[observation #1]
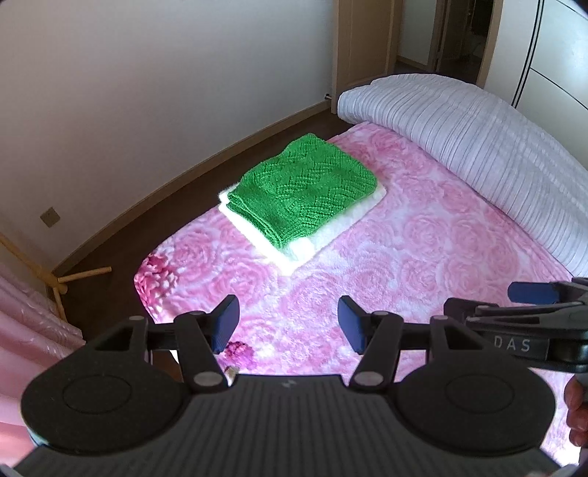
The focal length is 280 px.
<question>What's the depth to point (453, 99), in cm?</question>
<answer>About 72.1 cm.</answer>
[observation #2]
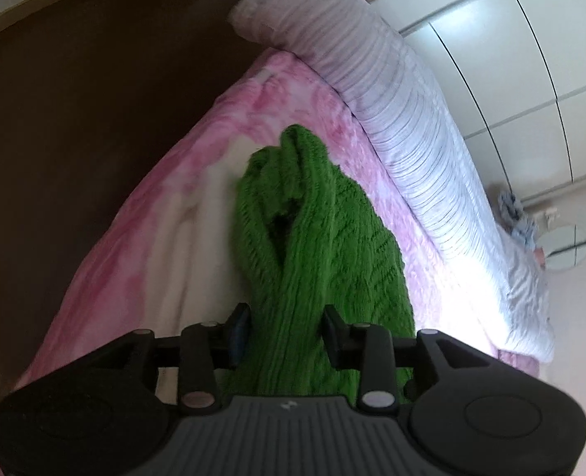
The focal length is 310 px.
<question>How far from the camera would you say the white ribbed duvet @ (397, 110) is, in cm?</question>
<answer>About 48.6 cm.</answer>
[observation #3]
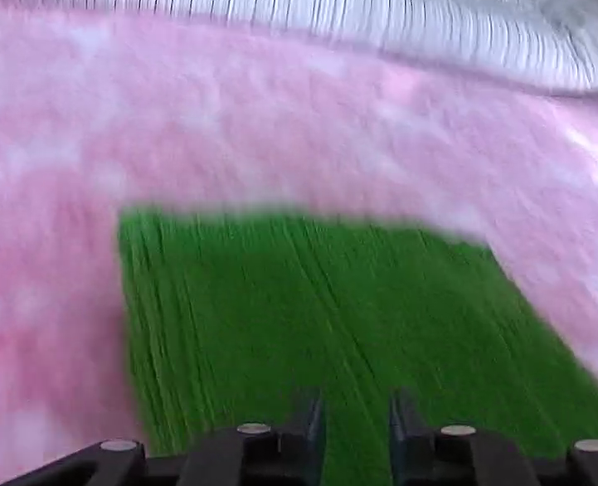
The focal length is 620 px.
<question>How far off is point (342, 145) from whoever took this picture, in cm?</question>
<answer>About 54.4 cm.</answer>
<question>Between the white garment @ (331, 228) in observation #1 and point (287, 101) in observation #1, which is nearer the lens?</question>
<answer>The white garment @ (331, 228) in observation #1.</answer>
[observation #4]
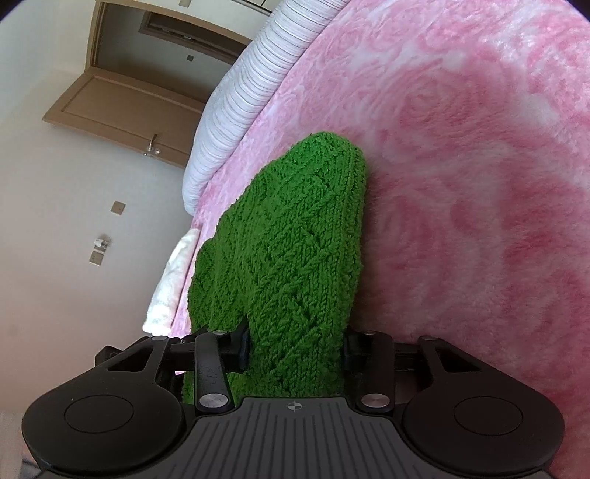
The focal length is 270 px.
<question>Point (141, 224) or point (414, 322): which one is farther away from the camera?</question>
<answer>Point (141, 224).</answer>
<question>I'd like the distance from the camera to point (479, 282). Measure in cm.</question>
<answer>About 9.9 cm.</answer>
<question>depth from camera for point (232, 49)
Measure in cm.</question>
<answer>About 232.6 cm.</answer>
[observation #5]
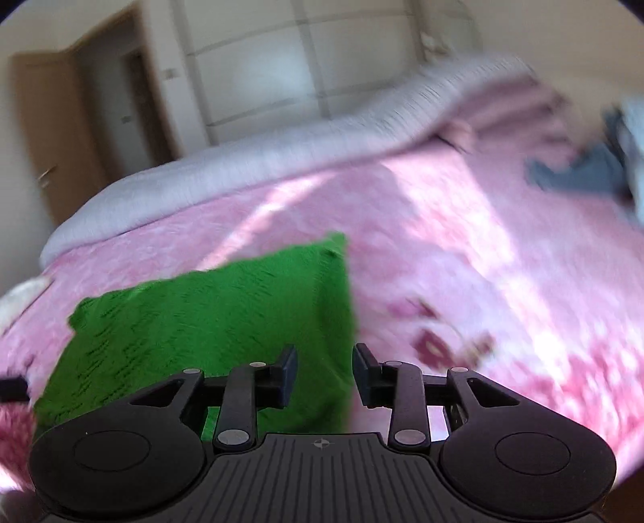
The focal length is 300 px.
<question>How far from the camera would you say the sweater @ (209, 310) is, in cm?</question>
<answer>About 28.8 cm.</answer>
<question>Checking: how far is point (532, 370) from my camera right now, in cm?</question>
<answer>About 17.7 cm.</answer>
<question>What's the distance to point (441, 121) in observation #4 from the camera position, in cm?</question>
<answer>About 13.6 cm.</answer>
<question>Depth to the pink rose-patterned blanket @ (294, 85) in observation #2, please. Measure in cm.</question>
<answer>About 41.2 cm.</answer>
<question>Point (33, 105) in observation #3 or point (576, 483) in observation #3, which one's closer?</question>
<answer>Point (576, 483) in observation #3.</answer>
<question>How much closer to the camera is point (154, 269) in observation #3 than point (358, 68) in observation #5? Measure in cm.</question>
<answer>147.4 cm.</answer>
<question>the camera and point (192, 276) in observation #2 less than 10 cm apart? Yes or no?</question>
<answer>No.</answer>
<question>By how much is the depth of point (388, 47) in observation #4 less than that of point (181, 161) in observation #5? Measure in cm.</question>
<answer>75.7 cm.</answer>
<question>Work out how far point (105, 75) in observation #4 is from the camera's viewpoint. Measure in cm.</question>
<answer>About 153.5 cm.</answer>
